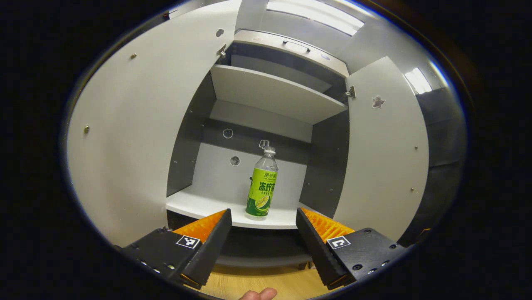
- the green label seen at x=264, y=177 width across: 5.3 centimetres.
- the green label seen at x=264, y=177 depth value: 29.9 centimetres.
